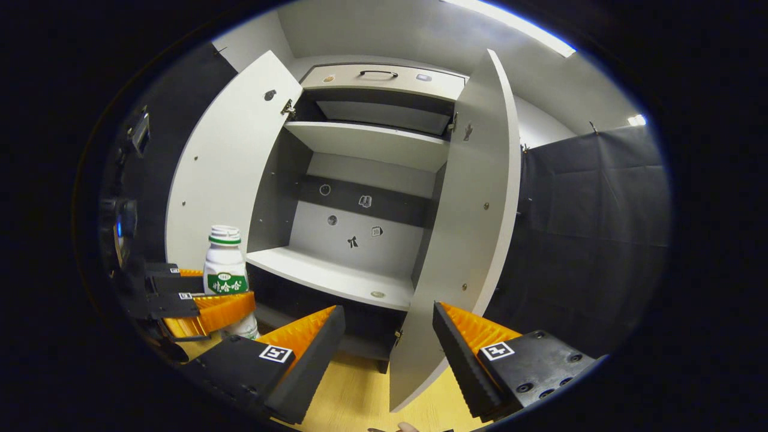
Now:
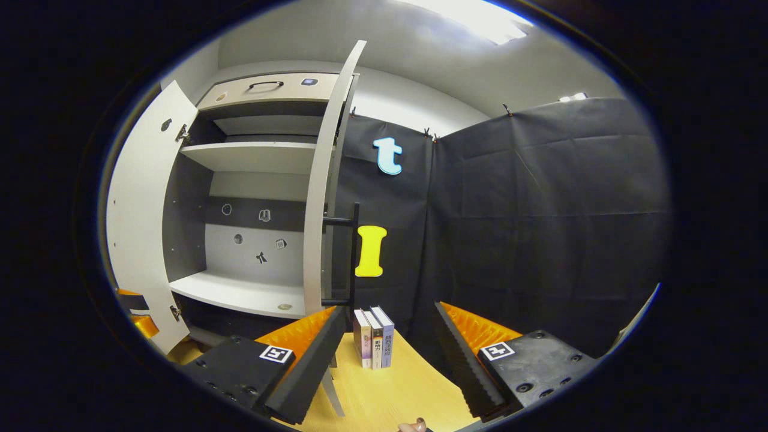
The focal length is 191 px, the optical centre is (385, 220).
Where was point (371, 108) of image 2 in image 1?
hidden
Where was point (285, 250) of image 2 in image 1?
[380, 238]
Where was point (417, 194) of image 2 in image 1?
hidden
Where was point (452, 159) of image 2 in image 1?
[542, 172]
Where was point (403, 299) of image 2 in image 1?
hidden
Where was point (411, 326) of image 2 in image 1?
hidden
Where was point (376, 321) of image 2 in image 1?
hidden
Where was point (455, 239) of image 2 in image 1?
[537, 253]
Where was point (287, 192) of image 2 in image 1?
[390, 182]
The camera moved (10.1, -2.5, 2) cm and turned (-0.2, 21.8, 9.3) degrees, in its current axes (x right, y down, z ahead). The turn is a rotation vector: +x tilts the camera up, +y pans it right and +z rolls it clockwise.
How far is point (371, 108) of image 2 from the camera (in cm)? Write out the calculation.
Match in image 1: hidden, so can't triangulate
Estimated depth ~ 117.9 cm
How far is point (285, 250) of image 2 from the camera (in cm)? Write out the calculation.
Match in image 1: (380, 238)
Lens distortion: too large to triangulate
Estimated depth ~ 58.2 cm
